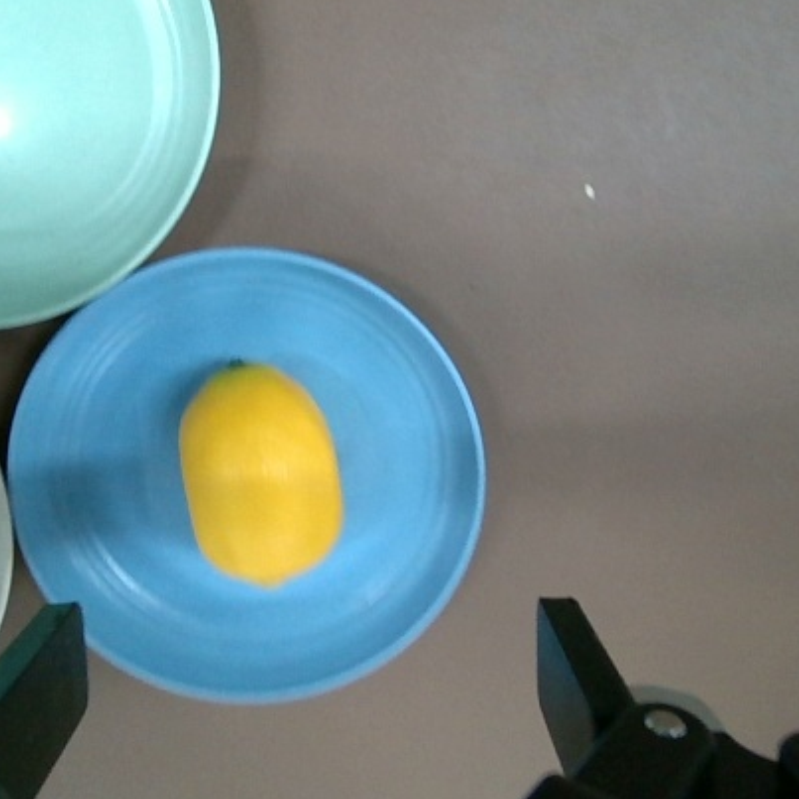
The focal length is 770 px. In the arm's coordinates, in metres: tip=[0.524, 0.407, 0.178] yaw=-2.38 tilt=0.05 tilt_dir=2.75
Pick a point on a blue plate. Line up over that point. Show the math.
Blue plate: at (108, 544)
Where the gripper would land: (323, 439)
Offset right in the image ≈ -0.097 m
Offset up in the image ≈ -0.058 m
Image right, in the arm's axes = (cos(yaw), sin(yaw)) = (cos(-2.38), sin(-2.38)) = (-0.724, -0.690)
Image up, in the arm's axes = (-sin(yaw), cos(yaw)) = (0.690, -0.724)
Move = offset right × image right + offset up × image up = -0.097 × (-0.724, -0.690) + (-0.058) × (0.690, -0.724) = (0.030, 0.109) m
Goal = tip + move = (0.524, 0.407) + (0.030, 0.109) = (0.554, 0.516) m
Distance to move = √(0.030² + 0.109²) = 0.113 m
Lined up to begin with (within 0.02 m)? 0.113 ≥ 0.02, so no
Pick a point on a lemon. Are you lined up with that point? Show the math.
Lemon: at (258, 449)
Where the gripper would land: (323, 439)
Offset right in the image ≈ -0.024 m
Offset up in the image ≈ -0.001 m
Image right, in the arm's axes = (cos(yaw), sin(yaw)) = (cos(-2.38), sin(-2.38)) = (-0.724, -0.690)
Image up, in the arm's axes = (-sin(yaw), cos(yaw)) = (0.690, -0.724)
Move = offset right × image right + offset up × image up = -0.024 × (-0.724, -0.690) + (-0.001) × (0.690, -0.724) = (0.017, 0.017) m
Goal = tip + move = (0.524, 0.407) + (0.017, 0.017) = (0.541, 0.424) m
Distance to move = √(0.017² + 0.017²) = 0.024 m
Lined up (within 0.02 m)? 0.024 ≥ 0.02, so no
